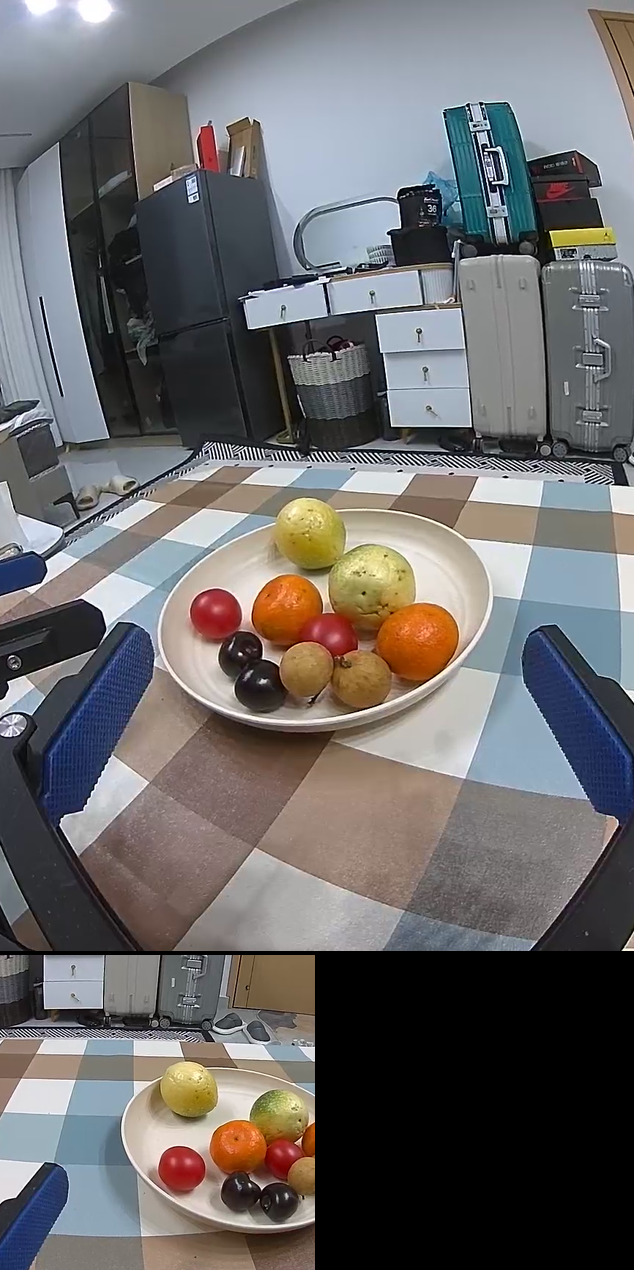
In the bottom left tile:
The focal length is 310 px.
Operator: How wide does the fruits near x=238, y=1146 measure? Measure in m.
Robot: 0.040 metres
